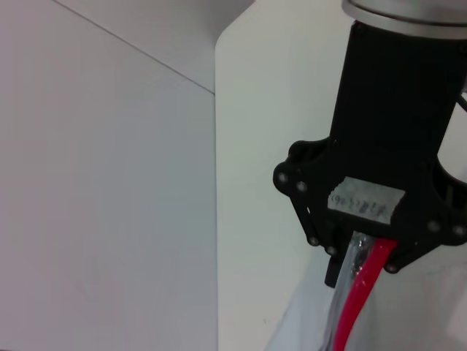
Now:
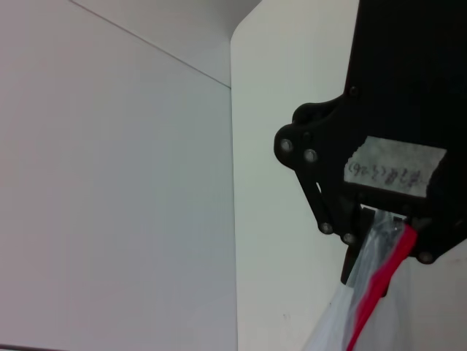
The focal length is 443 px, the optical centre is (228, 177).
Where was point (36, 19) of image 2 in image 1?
[27, 23]
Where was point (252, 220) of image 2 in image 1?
[232, 223]
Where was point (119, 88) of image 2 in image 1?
[107, 92]
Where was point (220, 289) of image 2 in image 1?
[201, 288]
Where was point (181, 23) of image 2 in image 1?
[168, 29]
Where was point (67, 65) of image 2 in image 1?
[57, 70]
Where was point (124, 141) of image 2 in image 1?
[111, 145]
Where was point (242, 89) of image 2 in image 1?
[226, 96]
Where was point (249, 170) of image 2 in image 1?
[230, 175]
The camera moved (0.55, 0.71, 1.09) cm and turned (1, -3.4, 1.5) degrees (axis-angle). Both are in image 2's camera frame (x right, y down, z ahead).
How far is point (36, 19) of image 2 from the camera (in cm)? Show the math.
In image 1: (27, 23)
Lens distortion: small
With the camera's turn undone = (27, 23) rotated by (-1, 3.4, -1.5) degrees = (55, 40)
Shift in y = 40 - 19 = 21 px
Pixels from centre = 40 - 177 = -137 px
Depth = (focal length * move down - pixels from centre * move ahead) / shift = (443 * 0.71 - (-137) * 1.09) / 21 = (314.53 - (-149.33)) / 21 = 463.86 / 21 = 22.1 cm
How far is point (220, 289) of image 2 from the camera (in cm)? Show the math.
In image 1: (201, 288)
Lens distortion: small
With the camera's turn undone = (201, 288) rotated by (-1, 3.4, -1.5) degrees = (230, 296)
Shift in x = 230 - 220 = 10 px
Pixels from centre = 230 - 228 = 2 px
Depth = (focal length * move right - pixels from centre * move ahead) / shift = (443 * 0.55 - 2 * 1.09) / 10 = (243.65 - 2.18) / 10 = 241.47 / 10 = 24.1 cm
